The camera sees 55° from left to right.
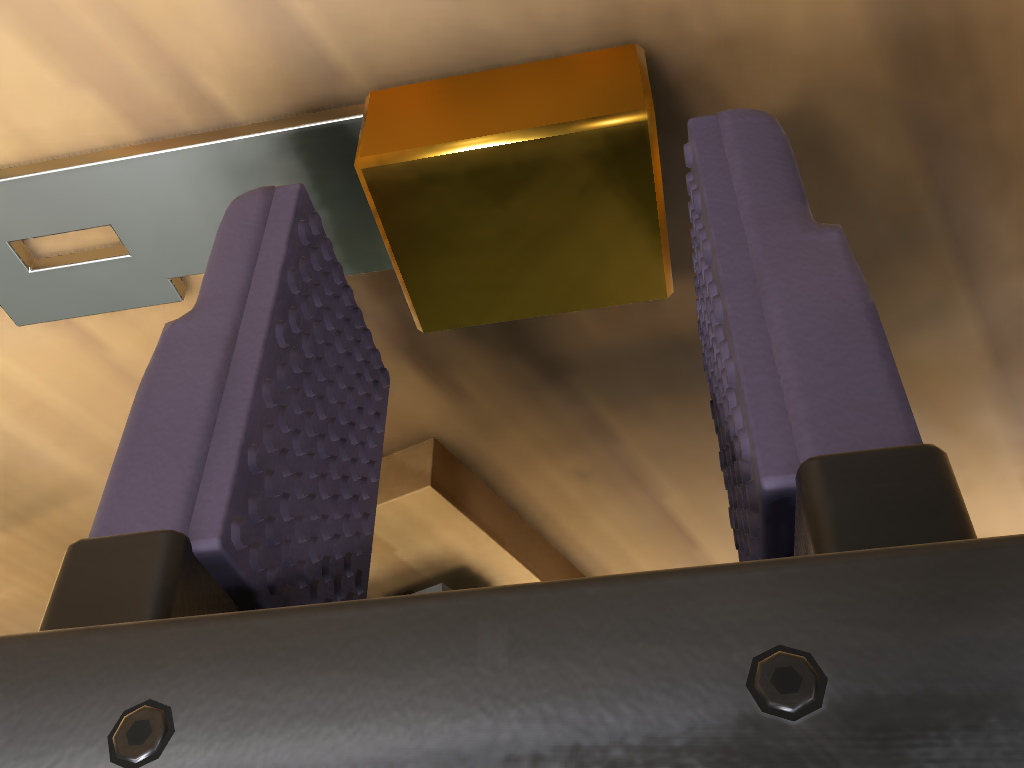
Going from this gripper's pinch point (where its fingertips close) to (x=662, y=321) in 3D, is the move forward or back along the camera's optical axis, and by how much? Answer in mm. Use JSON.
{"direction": "forward", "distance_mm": 37}

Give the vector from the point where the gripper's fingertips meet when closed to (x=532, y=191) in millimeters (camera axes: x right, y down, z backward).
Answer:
(2, -9, 4)

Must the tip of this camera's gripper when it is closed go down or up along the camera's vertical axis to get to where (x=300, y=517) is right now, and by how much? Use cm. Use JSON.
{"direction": "down", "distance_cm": 3.0}

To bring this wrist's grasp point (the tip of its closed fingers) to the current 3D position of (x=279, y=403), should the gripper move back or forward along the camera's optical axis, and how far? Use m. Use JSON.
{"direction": "back", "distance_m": 0.027}

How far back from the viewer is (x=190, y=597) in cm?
8.5

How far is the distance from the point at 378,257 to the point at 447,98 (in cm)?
3.3

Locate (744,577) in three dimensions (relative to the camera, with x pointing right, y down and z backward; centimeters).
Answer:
(1.6, 1.3, -6.6)

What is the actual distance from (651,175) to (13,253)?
0.326 feet

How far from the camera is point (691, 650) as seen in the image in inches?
2.50

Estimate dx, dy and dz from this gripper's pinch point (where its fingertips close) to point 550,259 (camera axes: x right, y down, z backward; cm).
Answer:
(0.4, -0.1, -0.4)

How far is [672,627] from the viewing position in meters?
0.07

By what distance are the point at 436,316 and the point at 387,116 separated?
30mm

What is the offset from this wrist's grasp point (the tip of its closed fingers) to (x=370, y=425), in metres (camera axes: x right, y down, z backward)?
(-0.020, 0.021, -0.004)

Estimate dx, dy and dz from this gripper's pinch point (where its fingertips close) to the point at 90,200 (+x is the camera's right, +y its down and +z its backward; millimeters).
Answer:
(-63, -11, -14)

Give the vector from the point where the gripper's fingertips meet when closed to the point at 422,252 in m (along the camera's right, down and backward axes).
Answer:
(-0.013, -0.002, -0.004)

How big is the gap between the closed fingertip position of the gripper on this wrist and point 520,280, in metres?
0.008

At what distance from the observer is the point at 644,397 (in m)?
0.18

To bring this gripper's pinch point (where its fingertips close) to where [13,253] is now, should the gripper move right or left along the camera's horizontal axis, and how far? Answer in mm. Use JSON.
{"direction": "left", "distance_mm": 78}

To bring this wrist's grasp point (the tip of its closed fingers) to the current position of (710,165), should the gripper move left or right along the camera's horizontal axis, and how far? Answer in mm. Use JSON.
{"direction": "right", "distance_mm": 20}

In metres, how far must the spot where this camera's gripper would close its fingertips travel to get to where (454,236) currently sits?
0.01
